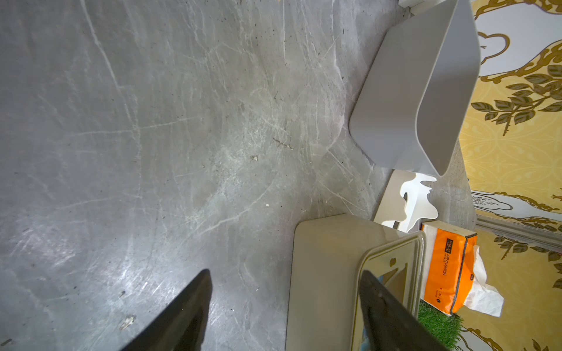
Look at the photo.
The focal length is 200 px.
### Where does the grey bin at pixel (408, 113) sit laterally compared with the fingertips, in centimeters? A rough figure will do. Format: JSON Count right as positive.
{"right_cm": 13}

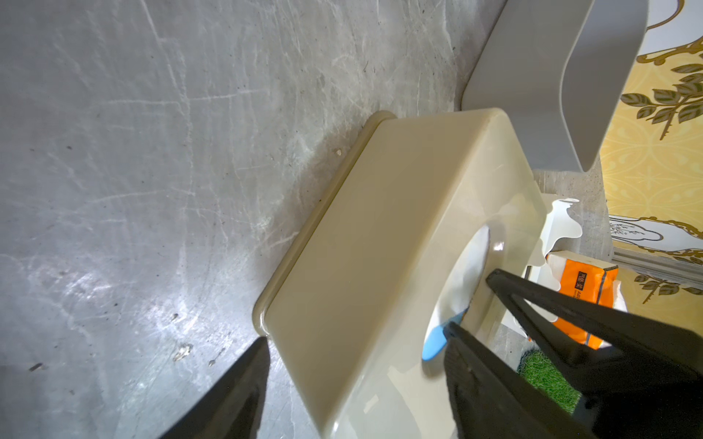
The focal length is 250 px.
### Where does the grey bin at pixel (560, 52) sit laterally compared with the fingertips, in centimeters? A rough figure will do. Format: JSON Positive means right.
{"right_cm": 16}

